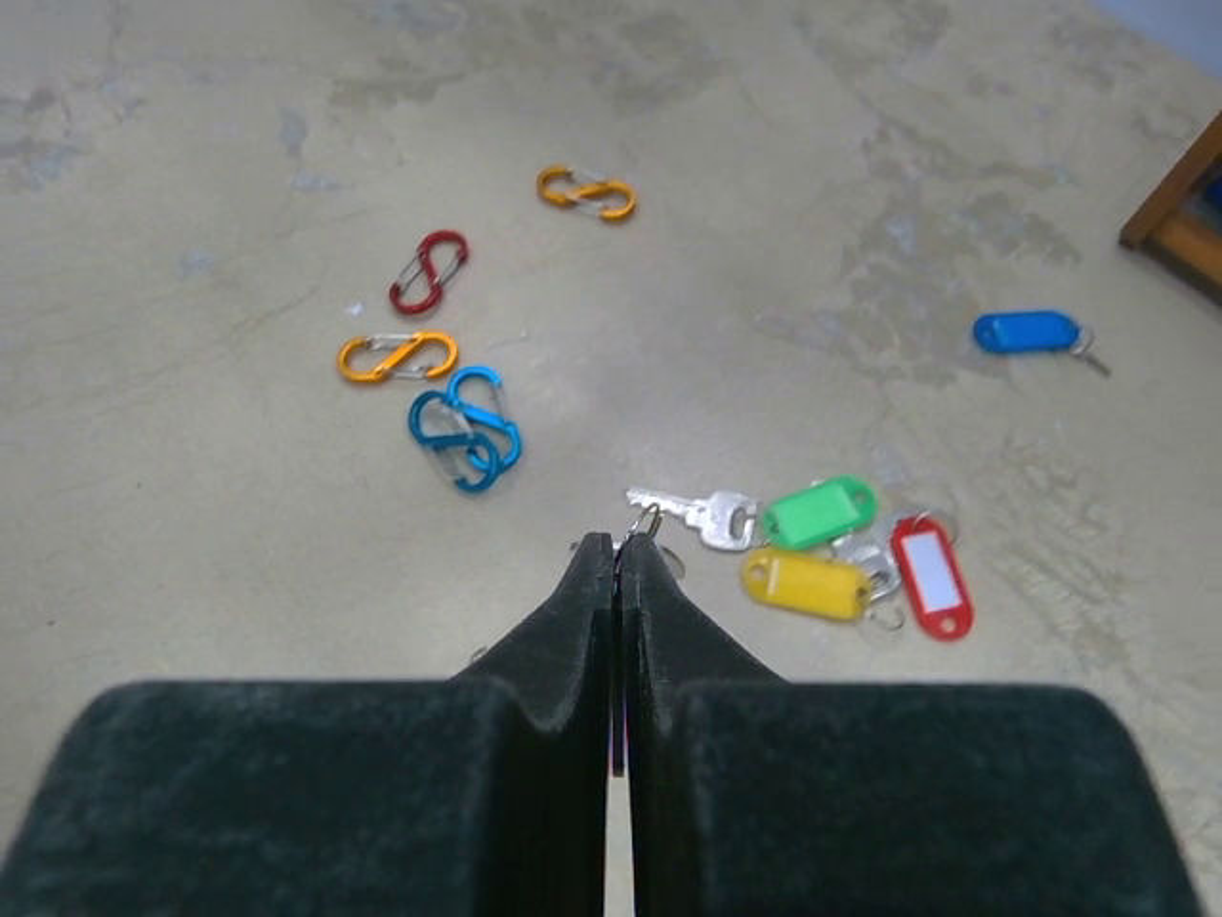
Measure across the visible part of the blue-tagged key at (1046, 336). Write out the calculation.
Physical size ≈ 5.2 cm
Edge pixels: (976, 322), (1088, 345)
Size in the image = √((1088 − 976)² + (345 − 322)²) = 114 px
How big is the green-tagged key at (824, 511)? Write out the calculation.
Physical size ≈ 4.7 cm
Edge pixels: (768, 534), (871, 493)
Size in the image = √((871 − 768)² + (534 − 493)²) = 111 px
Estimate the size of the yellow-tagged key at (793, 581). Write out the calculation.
Physical size ≈ 5.0 cm
Edge pixels: (741, 571), (870, 597)
Size in the image = √((870 − 741)² + (597 − 571)²) = 132 px
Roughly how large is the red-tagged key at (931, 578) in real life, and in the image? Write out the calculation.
Physical size ≈ 4.9 cm
Edge pixels: (909, 517), (954, 639)
Size in the image = √((954 − 909)² + (639 − 517)²) = 130 px
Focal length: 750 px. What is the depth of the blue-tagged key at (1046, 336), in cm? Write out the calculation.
Depth = focal length × physical size ÷ size in the image = 750 × 5.2 ÷ 114 = 34.2 cm
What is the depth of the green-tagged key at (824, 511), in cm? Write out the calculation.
Depth = focal length × physical size ÷ size in the image = 750 × 4.7 ÷ 111 = 31.8 cm
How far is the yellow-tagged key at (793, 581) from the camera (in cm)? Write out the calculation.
Depth = focal length × physical size ÷ size in the image = 750 × 5.0 ÷ 132 = 28.4 cm
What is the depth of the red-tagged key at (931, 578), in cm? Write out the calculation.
Depth = focal length × physical size ÷ size in the image = 750 × 4.9 ÷ 130 = 28.3 cm
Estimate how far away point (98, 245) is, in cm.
35.6
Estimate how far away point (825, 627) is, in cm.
28.2
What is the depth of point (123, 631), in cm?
27.4
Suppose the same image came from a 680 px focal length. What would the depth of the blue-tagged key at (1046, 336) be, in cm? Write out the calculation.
Depth = focal length × physical size ÷ size in the image = 680 × 5.2 ÷ 114 = 31.0 cm
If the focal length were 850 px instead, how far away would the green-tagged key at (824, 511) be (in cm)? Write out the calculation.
Depth = focal length × physical size ÷ size in the image = 850 × 4.7 ÷ 111 = 36.0 cm
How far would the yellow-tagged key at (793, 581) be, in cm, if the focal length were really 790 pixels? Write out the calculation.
Depth = focal length × physical size ÷ size in the image = 790 × 5.0 ÷ 132 = 29.9 cm
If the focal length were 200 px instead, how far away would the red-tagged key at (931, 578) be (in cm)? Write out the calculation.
Depth = focal length × physical size ÷ size in the image = 200 × 4.9 ÷ 130 = 7.5 cm
